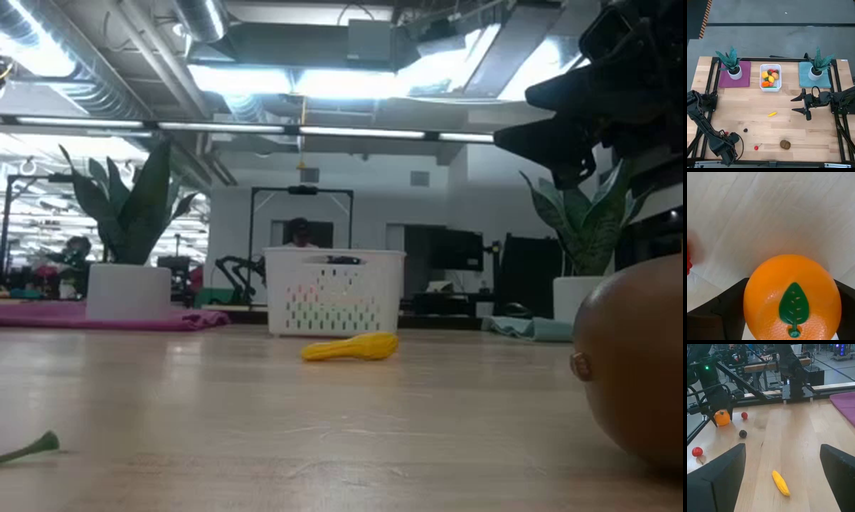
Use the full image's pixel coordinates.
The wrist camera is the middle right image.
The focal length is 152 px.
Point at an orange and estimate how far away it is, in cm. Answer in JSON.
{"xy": [792, 298], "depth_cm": 7.0}
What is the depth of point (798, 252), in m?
0.090
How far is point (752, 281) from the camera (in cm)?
7.9
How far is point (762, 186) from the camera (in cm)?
7.7
